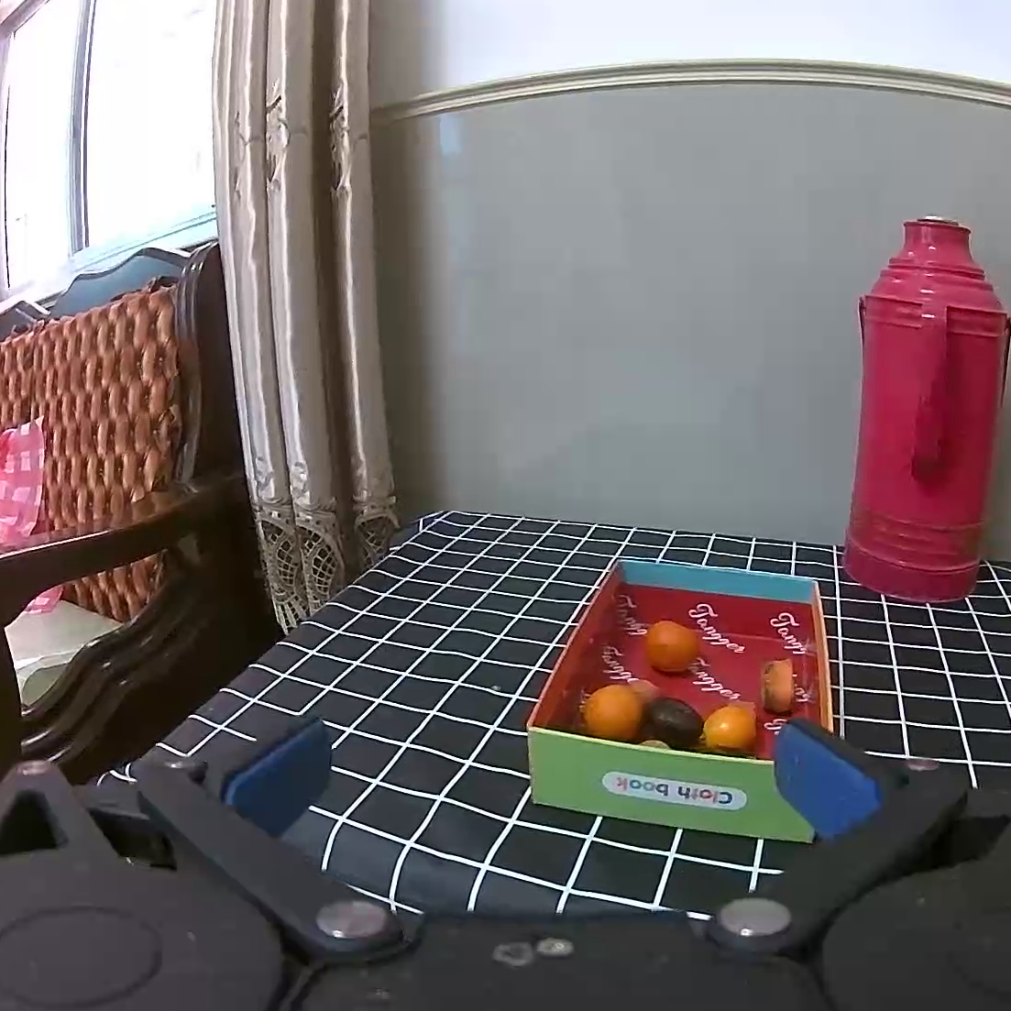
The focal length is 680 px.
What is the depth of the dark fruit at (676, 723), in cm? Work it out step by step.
Actual size ≈ 3.7 cm
Edges: (643, 715), (701, 730)
Size in the image = √((701 − 643)² + (730 − 715)²) = 60 px
Distance from the camera = focal length × actual size ÷ size in the image = 680 × 3.7 ÷ 60 = 41.9 cm
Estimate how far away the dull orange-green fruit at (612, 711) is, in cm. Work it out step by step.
Actual size ≈ 3.7 cm
Edges: (583, 706), (641, 716)
Size in the image = √((641 − 583)² + (716 − 706)²) = 59 px
Distance from the camera = focal length × actual size ÷ size in the image = 680 × 3.7 ÷ 59 = 42.6 cm
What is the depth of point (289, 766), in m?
0.11
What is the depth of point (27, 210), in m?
1.11
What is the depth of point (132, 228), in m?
1.03
